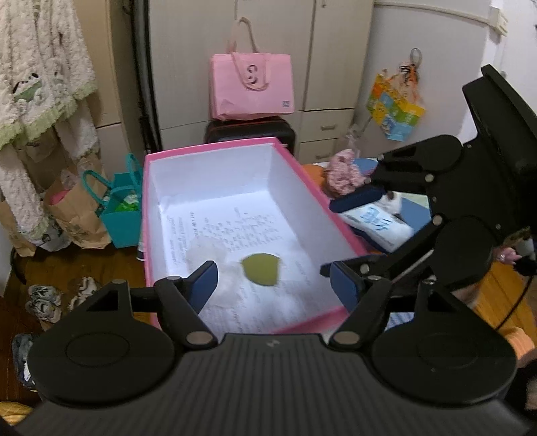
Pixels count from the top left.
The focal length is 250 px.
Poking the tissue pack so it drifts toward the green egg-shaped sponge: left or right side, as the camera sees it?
right
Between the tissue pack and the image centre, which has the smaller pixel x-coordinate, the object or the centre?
the centre
